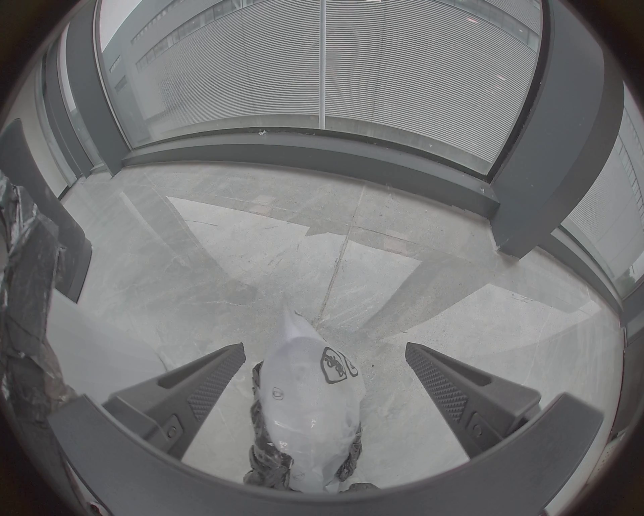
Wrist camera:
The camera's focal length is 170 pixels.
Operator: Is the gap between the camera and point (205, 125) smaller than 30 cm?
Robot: no
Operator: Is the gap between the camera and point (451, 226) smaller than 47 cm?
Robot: yes
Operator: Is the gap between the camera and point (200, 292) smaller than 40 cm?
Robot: yes
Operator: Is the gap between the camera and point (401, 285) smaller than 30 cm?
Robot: yes
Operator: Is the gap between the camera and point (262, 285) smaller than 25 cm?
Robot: yes
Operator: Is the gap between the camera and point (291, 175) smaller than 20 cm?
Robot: no
